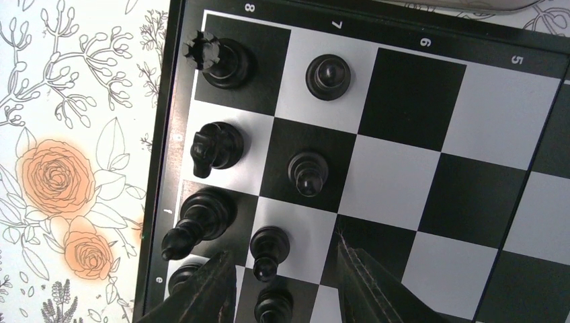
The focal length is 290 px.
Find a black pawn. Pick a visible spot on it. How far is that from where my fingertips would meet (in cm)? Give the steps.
Where the fingertips would meet: at (292, 266), depth ~ 9.5 cm
Black pawn: at (269, 247), depth ~ 11.0 cm
Forward = object depth - fingertip depth = 11.0 - 9.5 = 1.5 cm
Right of the fingertips ~ -0.8 cm
Down from the fingertips ~ -0.2 cm
Straight-line distance = sqrt(forward**2 + right**2 + down**2) = sqrt(1.5**2 + (-0.8)**2 + (-0.2)**2) = 1.7 cm
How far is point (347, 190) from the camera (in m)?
0.11
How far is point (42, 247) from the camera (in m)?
0.15
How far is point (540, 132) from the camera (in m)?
0.10
